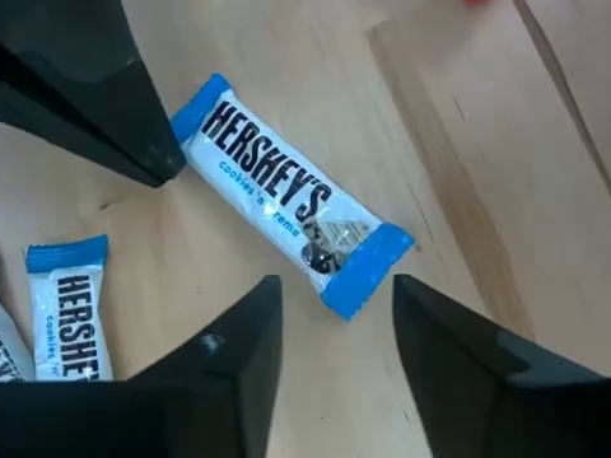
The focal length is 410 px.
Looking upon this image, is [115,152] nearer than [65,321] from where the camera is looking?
Yes

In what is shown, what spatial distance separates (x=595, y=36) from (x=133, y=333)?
0.601 ft

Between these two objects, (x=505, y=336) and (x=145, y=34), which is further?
(x=145, y=34)

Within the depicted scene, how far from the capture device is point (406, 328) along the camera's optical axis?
10.2cm

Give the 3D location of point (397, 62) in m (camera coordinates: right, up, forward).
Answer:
(0.030, 0.054, 0.133)

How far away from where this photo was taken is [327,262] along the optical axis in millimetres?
131

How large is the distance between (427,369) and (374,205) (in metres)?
0.06

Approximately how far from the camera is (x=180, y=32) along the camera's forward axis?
6.21 inches

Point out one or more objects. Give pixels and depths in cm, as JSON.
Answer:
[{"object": "blue-and-white candy bar", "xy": [287, 196], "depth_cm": 13.4}]

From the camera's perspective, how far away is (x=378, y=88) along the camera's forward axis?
0.14 metres

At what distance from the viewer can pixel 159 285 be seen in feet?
0.52

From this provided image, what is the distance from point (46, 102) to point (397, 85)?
0.351 feet

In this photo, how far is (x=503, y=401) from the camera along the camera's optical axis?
0.206 feet

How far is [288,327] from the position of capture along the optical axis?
0.14 meters

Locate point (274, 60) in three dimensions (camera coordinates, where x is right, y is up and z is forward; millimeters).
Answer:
(-11, 59, 146)

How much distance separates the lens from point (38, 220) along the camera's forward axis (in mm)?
176

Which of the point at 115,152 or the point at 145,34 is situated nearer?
the point at 115,152

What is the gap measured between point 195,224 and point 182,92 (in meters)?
0.05
